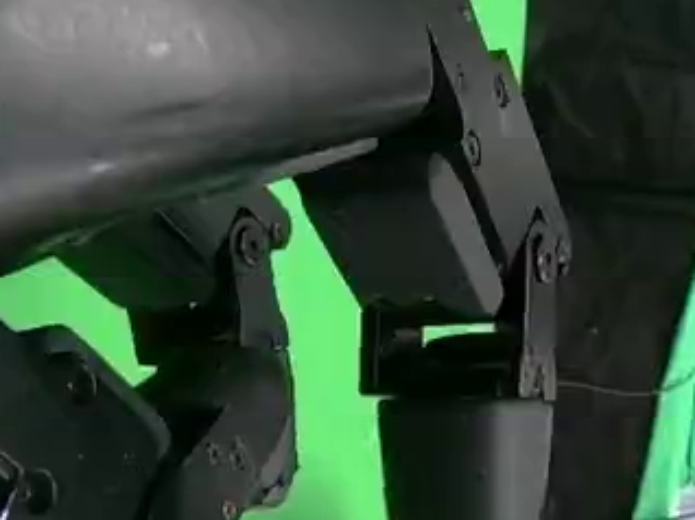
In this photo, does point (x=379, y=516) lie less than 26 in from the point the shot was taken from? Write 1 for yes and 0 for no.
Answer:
1
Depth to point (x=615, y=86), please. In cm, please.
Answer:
It's roughly 90.6 cm from the lens.
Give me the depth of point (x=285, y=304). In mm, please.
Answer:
Looks like 332 mm.
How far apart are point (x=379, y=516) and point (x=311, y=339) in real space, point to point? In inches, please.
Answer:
It comes to 5.0 in.
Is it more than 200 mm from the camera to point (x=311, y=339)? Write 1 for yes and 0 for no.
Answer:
1
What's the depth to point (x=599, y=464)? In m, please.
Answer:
Point (x=599, y=464) sits about 1.015 m away.
